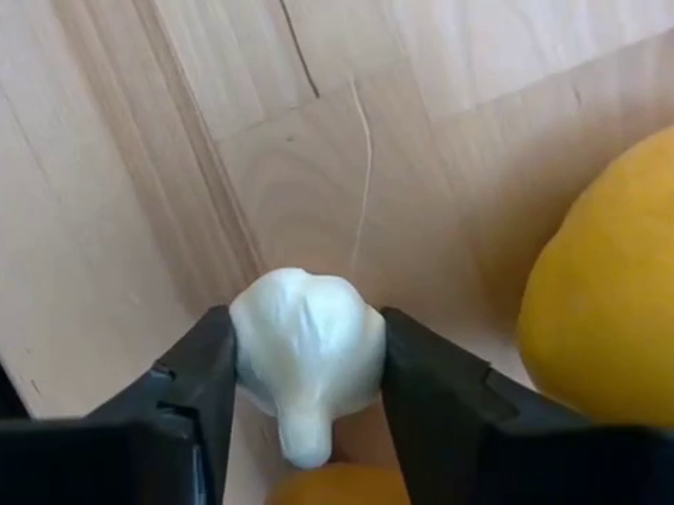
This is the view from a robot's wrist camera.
Operator: Does the white bulb at (x=306, y=323) surpass 0.07m in width? (yes/no)
Robot: no
Operator: For this photo, is the yellow lemon at (x=621, y=310) or the white bulb at (x=306, y=323) closer to the camera? Reply in plain English.
Robot: It looks like the yellow lemon is nearer.
Operator: Estimate, in the real 3D scene, the distance from the yellow lemon at (x=621, y=310) to the white bulb at (x=306, y=323). Use metres. Reply in plain English.
Robot: Looks like 0.049m.
